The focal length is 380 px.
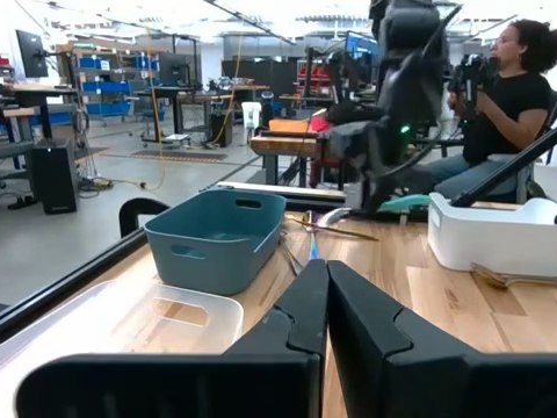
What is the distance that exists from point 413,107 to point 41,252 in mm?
2789

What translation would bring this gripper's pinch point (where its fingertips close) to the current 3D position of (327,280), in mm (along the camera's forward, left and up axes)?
(-20, 3, 3)

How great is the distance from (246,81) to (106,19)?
1946 mm

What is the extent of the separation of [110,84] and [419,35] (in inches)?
220.82

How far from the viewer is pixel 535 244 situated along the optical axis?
49.8cm

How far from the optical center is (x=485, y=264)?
52.2 cm

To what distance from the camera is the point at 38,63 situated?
3.802 meters

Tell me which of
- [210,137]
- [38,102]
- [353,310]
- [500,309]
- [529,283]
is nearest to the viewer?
[353,310]

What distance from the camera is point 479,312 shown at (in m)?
0.435

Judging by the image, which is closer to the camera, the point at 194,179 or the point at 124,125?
the point at 194,179

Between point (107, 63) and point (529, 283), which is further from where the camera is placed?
point (107, 63)

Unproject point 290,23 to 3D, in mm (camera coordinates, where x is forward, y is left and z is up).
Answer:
(4642, -152, 2286)

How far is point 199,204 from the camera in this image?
0.620m

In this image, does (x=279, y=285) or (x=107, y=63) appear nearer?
(x=279, y=285)

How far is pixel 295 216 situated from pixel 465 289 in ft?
1.156

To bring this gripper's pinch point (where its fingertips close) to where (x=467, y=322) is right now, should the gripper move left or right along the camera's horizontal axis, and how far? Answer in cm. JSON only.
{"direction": "right", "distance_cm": 20.1}

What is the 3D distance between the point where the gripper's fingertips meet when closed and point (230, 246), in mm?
340

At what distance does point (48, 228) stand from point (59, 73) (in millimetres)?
2362

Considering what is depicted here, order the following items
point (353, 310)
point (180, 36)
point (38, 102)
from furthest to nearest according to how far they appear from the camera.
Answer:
point (180, 36), point (38, 102), point (353, 310)

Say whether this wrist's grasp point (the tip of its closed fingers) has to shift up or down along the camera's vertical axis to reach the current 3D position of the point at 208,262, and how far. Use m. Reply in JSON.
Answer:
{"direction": "down", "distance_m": 0.045}

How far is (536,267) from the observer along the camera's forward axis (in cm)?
50.9

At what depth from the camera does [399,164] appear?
497mm

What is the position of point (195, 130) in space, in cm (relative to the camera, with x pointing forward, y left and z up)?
(554.2, 120.6, 114.0)

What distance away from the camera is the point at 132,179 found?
4.074 metres

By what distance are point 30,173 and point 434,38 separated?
3630 mm

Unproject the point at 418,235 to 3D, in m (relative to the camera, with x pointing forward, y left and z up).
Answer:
(0.665, -0.251, -0.047)

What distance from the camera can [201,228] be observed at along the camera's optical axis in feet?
2.037
